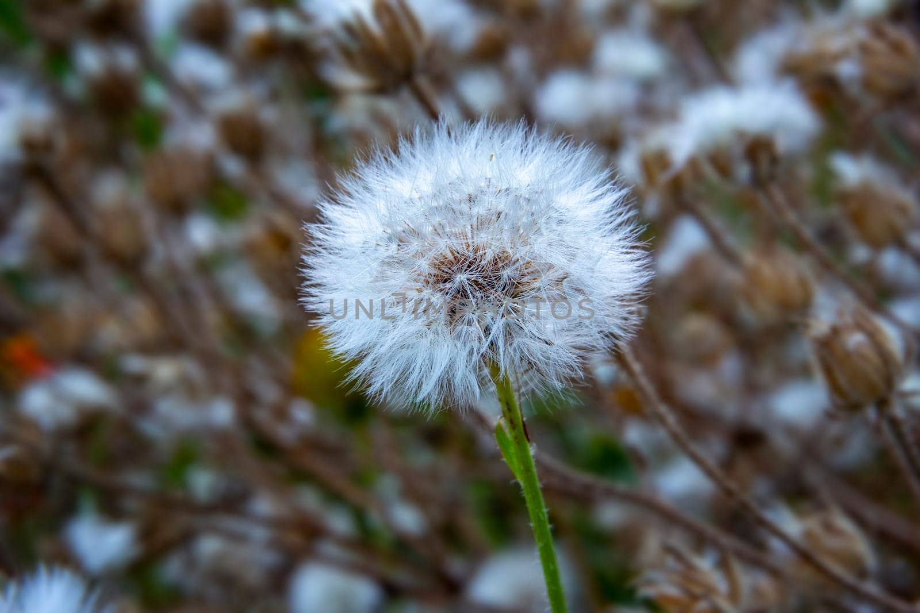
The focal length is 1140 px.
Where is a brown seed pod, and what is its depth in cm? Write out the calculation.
Location: (857, 359)
Edges: (841, 313), (873, 404)
Size in pixels = √((873 - 841)² + (404 - 313)²) = 96 px
Physical size ≈ 1.4 cm
Distance = focal length × physical size / size in pixels = 1140 × 1.4 / 96 = 16.6 cm
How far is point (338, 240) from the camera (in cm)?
15.3
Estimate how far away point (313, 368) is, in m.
0.23
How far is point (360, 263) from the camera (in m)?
0.15
